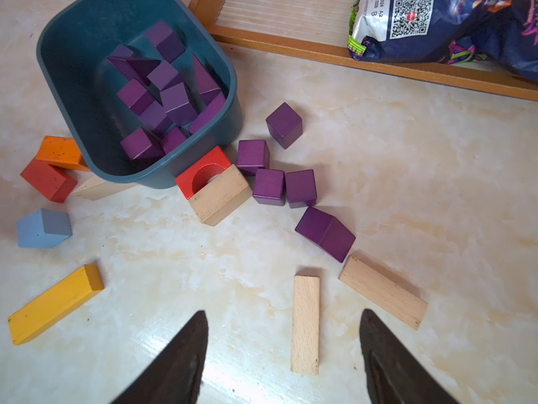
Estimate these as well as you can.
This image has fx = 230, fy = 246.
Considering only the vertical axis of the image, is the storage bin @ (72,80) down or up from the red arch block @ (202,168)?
up
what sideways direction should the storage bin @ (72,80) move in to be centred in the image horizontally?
right
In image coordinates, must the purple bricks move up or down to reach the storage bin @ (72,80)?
up
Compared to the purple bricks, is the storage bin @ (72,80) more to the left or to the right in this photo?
left
